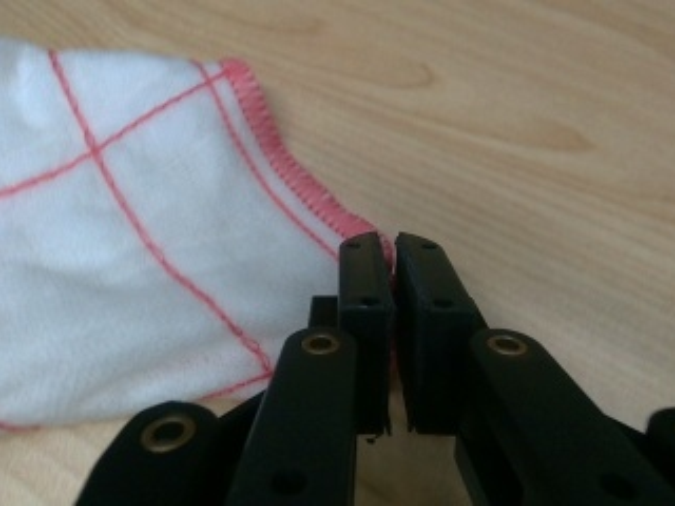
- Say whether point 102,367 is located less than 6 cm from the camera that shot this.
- no
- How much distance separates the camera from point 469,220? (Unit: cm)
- 12.4 cm
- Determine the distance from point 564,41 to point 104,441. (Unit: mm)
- 174 mm
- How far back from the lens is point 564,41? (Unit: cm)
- 15.1 cm
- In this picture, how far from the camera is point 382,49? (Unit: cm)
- 14.9 cm
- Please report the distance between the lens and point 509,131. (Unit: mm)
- 136 mm
